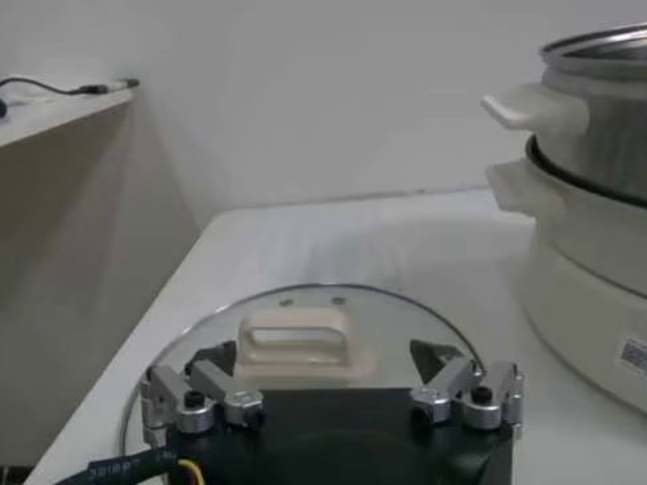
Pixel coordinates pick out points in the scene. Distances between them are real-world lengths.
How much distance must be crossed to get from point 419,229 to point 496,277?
0.14 m

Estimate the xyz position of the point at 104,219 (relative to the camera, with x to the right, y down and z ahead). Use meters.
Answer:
(-0.377, -0.039, 0.725)

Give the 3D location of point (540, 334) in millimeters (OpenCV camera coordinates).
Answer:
(174, 74, 354)

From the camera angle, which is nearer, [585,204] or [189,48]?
[585,204]

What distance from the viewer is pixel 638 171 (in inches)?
9.32

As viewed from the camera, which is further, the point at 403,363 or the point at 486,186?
the point at 486,186

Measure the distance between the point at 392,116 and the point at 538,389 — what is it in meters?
0.42

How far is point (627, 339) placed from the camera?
27.2 centimetres

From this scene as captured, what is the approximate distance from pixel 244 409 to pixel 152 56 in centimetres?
60.3

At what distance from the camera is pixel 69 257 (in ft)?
2.50

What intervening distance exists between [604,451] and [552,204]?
0.16 metres

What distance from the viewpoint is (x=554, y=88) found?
0.28m

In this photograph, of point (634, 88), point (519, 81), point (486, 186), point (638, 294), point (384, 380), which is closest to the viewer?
point (634, 88)

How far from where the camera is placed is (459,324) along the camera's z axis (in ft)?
1.29

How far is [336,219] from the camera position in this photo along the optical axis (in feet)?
2.04

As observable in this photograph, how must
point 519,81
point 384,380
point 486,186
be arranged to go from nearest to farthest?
point 384,380 < point 519,81 < point 486,186

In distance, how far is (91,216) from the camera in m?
0.72

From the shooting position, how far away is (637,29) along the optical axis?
0.37m

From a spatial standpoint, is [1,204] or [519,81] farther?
[1,204]

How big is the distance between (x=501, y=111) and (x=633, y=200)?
0.09 m

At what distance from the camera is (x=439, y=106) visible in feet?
2.02

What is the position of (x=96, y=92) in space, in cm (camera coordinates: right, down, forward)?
(-30.5, -20.0, 56.5)

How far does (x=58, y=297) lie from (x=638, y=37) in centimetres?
92.3
